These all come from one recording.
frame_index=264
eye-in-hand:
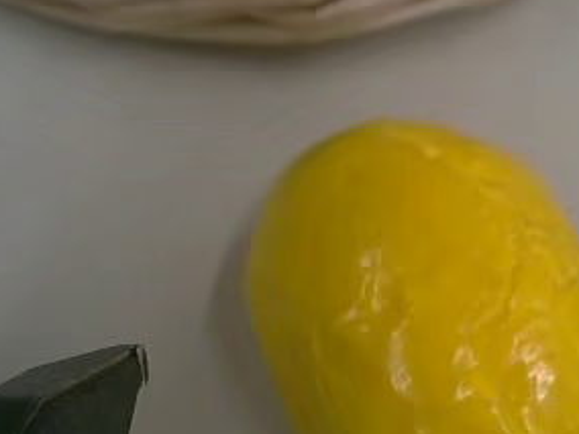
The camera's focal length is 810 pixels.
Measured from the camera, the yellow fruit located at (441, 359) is 3.6 in away.
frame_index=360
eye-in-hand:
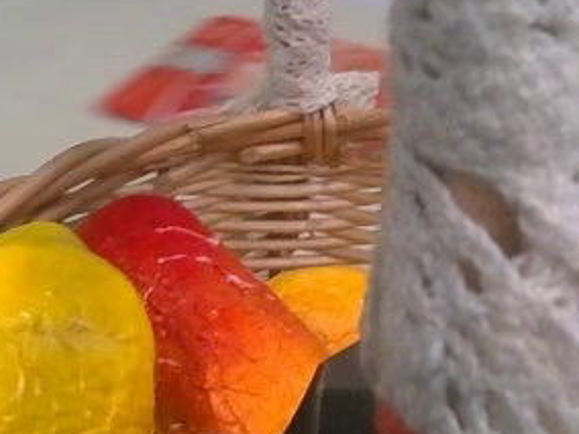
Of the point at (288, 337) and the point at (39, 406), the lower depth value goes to the point at (39, 406).
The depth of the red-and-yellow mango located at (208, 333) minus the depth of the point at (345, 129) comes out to -3.5 in.
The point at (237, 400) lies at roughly 6.4 in from the camera.
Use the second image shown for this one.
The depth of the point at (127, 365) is 5.8 in.
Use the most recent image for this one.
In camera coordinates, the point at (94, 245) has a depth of 7.9 in.
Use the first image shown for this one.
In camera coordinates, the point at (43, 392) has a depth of 3.0 in.
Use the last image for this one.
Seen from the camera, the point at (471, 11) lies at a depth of 2.1 in.
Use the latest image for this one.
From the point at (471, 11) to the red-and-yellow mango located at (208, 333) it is 5.1 in.
